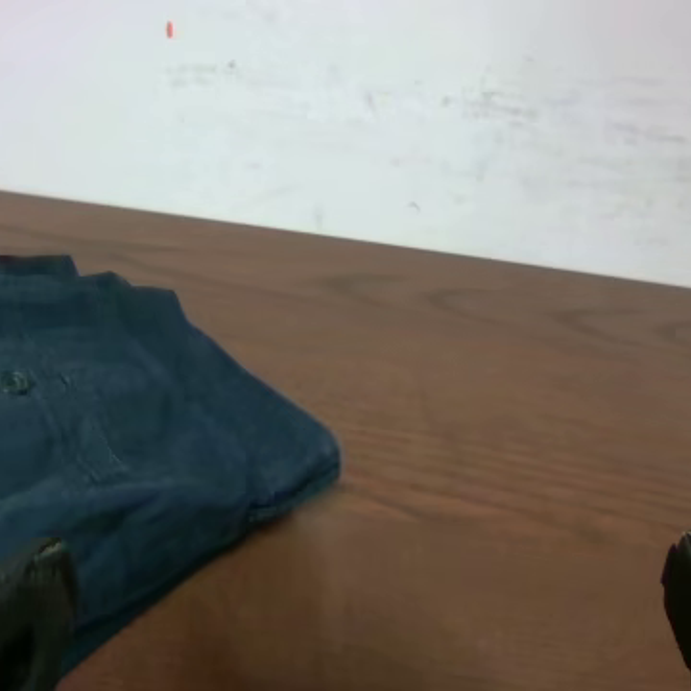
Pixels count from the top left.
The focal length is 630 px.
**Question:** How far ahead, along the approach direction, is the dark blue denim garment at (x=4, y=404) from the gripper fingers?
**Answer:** 14.3 cm

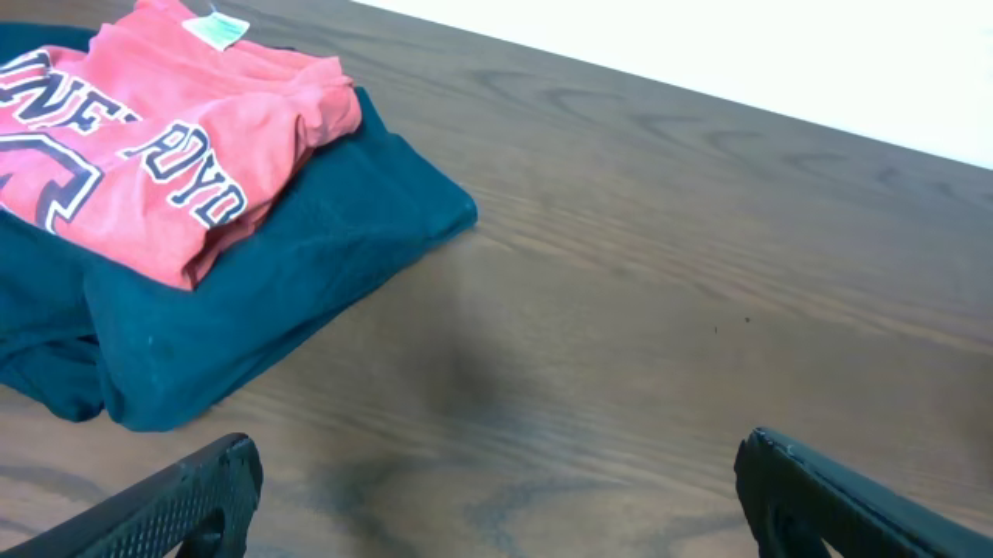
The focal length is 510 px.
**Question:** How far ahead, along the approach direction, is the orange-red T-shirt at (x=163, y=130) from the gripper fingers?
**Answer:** 24.5 cm

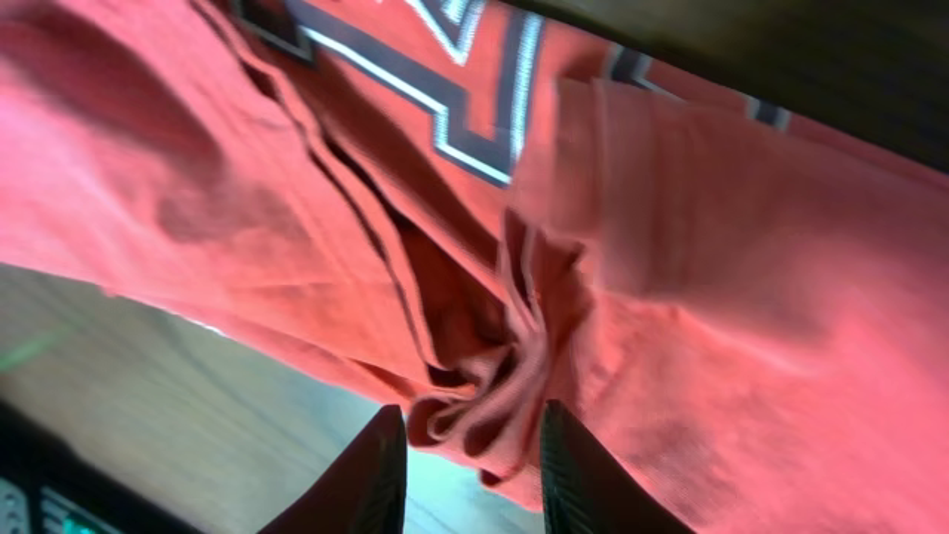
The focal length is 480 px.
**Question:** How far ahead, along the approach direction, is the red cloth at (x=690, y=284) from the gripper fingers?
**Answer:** 4.4 cm

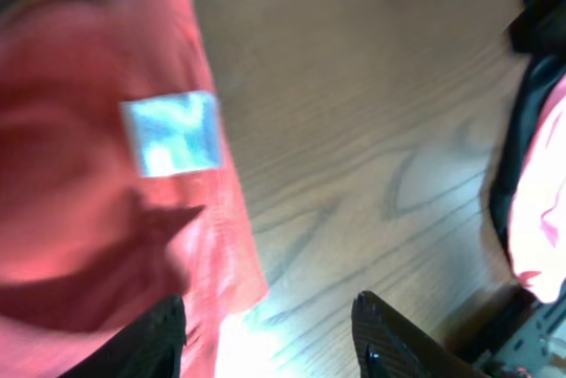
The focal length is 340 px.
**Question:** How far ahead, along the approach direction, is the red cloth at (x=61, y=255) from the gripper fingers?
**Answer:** 7.3 cm

